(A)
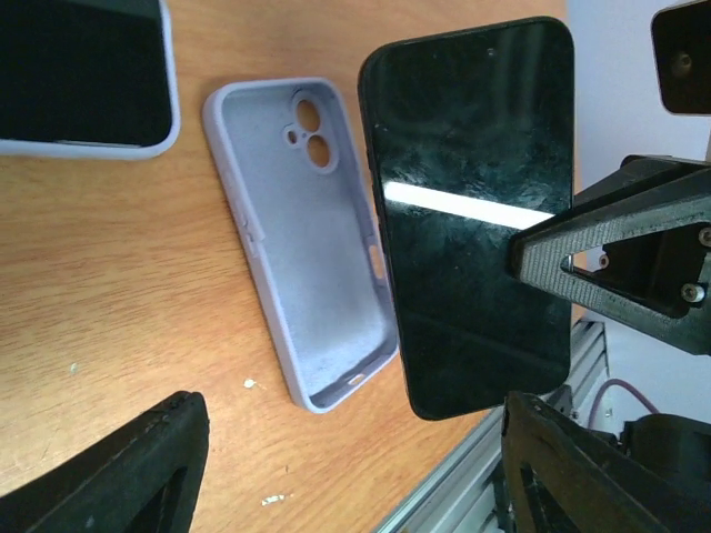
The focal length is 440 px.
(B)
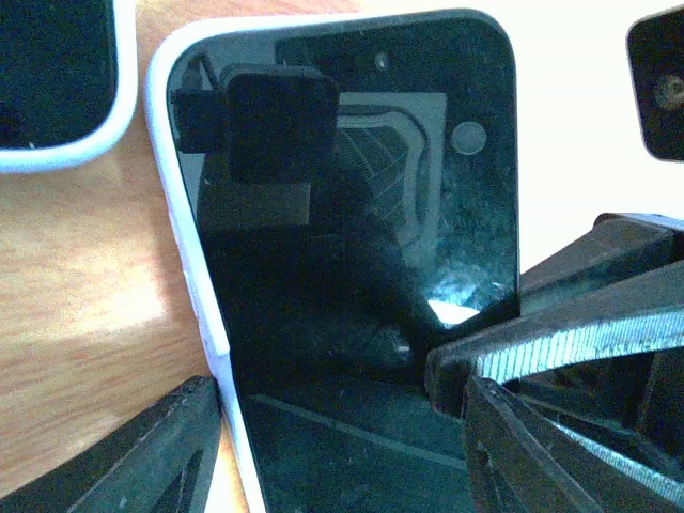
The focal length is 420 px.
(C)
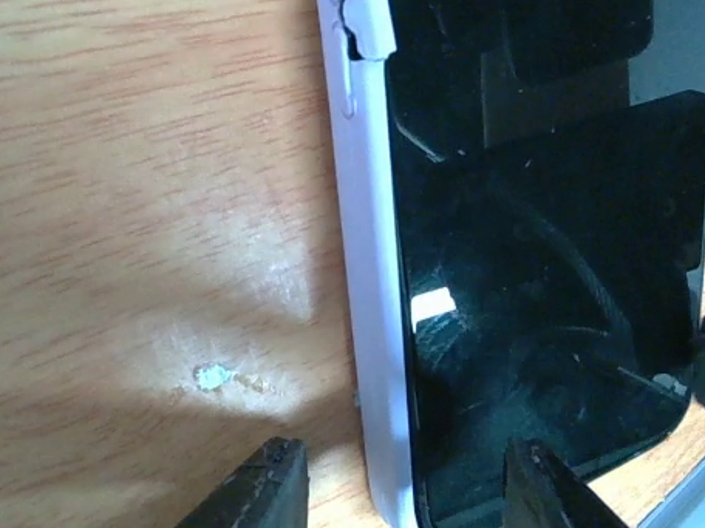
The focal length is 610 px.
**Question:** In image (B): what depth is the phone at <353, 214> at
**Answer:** 8.9 cm

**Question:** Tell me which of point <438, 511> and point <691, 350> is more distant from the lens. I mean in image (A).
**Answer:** point <438, 511>

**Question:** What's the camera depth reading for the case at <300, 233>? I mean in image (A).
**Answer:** 21.0 cm

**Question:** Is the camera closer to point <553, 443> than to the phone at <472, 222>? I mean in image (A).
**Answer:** yes

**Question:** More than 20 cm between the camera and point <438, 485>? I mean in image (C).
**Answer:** no

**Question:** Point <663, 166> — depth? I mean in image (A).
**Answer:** 17.0 cm

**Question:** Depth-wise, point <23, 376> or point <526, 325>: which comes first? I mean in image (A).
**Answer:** point <23, 376>

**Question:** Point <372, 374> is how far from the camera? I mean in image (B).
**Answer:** 9.8 cm

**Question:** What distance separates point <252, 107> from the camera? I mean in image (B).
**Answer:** 8.0 cm

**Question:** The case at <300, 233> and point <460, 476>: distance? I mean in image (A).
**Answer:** 22.9 cm

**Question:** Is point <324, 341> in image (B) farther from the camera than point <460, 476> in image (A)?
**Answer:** no

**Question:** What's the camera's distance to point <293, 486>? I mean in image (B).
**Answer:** 10.1 cm

